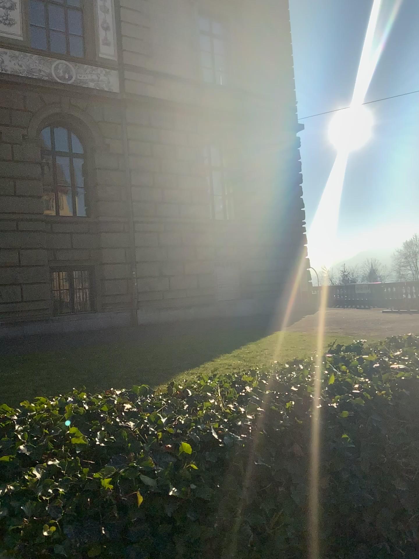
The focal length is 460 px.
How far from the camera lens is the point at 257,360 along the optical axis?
246 cm

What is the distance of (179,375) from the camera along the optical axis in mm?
2129

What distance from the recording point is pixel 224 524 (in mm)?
1203

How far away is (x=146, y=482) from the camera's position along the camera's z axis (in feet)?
4.03

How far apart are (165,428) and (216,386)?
416mm

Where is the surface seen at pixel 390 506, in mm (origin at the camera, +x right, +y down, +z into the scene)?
(604, 773, 1535)

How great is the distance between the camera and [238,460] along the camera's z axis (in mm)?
1396

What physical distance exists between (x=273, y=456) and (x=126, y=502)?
519 millimetres

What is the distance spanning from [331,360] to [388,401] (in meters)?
0.49

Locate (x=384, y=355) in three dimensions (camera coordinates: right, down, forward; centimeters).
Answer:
(87, 41, 230)

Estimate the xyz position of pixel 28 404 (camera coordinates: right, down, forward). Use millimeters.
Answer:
(-636, 460, 1632)

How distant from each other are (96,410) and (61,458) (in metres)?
0.30

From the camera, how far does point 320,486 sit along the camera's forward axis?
4.71ft

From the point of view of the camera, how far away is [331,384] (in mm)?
1876

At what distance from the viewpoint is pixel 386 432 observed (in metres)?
1.70

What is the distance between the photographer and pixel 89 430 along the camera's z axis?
1455 mm
